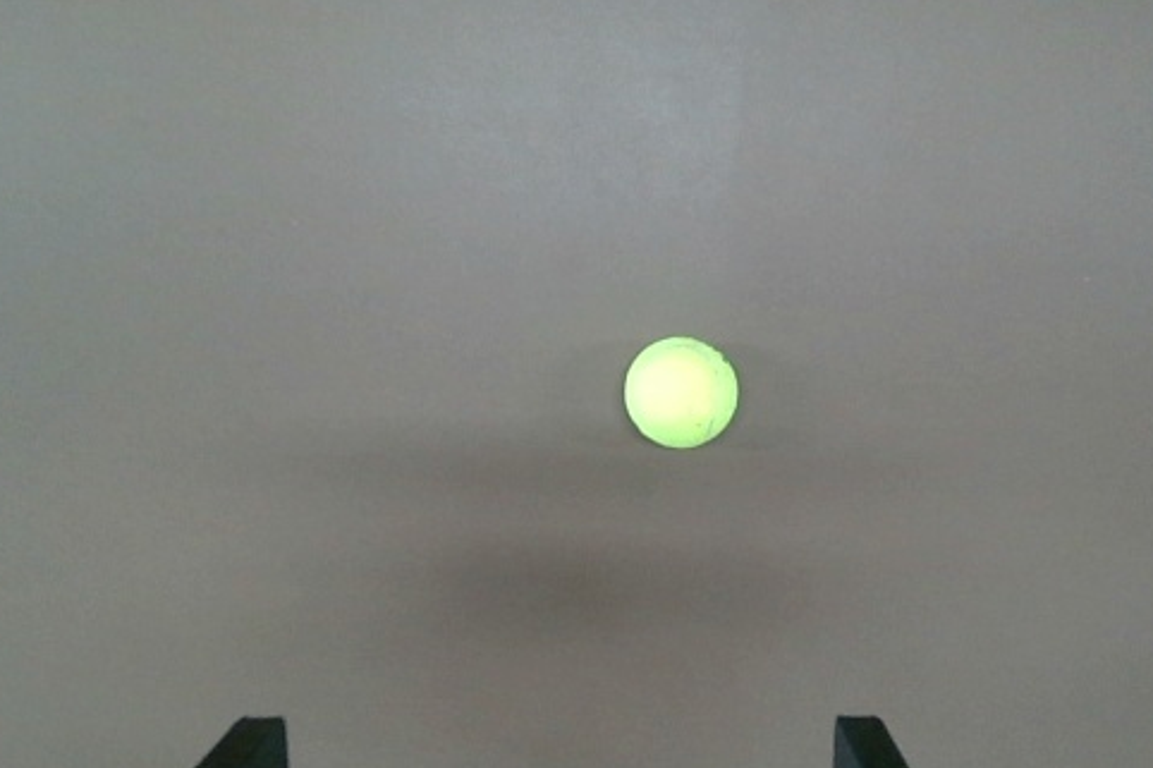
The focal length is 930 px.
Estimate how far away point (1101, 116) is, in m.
0.550
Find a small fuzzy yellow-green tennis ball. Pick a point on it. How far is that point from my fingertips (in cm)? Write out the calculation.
Where the fingertips would meet: at (564, 731), depth ≈ 16.4 cm
Small fuzzy yellow-green tennis ball: at (680, 381), depth ≈ 52.8 cm
Ahead = object depth - fingertip depth = 52.8 - 16.4 = 36.4 cm
Right of the fingertips ≈ 4.3 cm
Down from the fingertips ≈ -6.2 cm
Straight-line distance = √(ahead² + right² + down²) = √(36.4² + 4.3² + (-6.2)²) = 37.2 cm
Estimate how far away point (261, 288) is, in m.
0.564
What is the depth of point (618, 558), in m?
0.590
